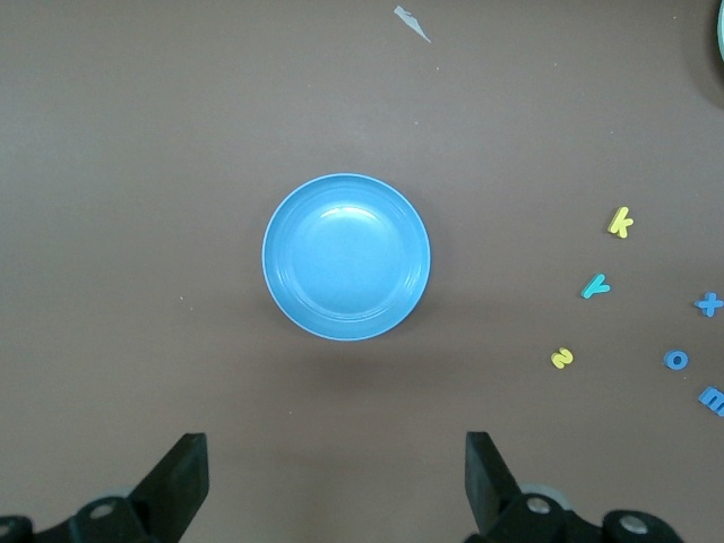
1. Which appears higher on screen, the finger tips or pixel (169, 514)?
the finger tips
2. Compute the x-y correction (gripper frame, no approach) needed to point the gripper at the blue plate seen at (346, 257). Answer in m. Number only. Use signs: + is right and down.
[-0.013, -0.053]
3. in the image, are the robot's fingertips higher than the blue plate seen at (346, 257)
no
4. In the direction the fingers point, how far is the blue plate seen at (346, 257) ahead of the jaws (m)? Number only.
0.377
